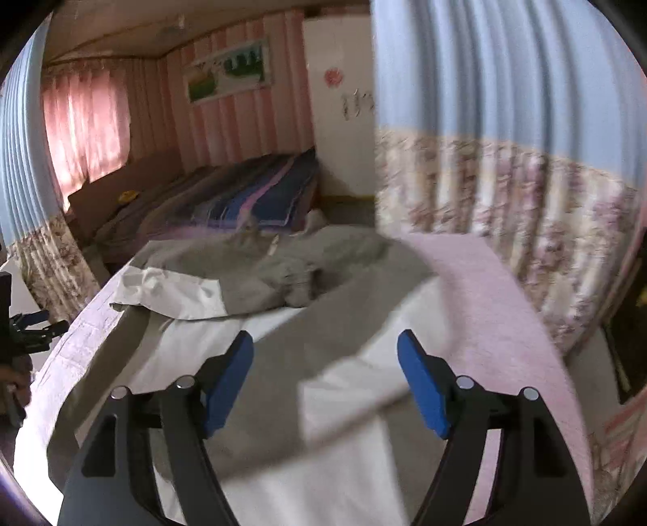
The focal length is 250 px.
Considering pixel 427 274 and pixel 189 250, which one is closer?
pixel 427 274

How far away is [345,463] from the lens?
187 mm

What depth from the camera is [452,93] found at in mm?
358

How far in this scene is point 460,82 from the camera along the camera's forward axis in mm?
341

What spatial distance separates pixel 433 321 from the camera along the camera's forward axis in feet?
0.874

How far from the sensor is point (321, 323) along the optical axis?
315 mm

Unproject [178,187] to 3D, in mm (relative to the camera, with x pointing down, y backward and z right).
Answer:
(-831, -2229, -1554)

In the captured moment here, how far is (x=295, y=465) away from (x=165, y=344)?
282 mm

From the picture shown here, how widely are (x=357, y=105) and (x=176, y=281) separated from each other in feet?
7.879

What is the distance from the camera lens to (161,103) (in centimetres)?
247.3

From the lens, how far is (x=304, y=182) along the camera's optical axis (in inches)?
69.47

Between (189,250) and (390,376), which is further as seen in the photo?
(189,250)

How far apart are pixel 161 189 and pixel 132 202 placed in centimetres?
38.0

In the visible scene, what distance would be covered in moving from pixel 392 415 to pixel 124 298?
1.424 ft

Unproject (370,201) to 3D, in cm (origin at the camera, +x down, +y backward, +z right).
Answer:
(-70.7, -264.5, 50.5)

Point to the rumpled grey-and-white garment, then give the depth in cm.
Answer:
[283, 275], 38.5 cm

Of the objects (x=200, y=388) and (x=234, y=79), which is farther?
(x=234, y=79)

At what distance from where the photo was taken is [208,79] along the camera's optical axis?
2374 millimetres
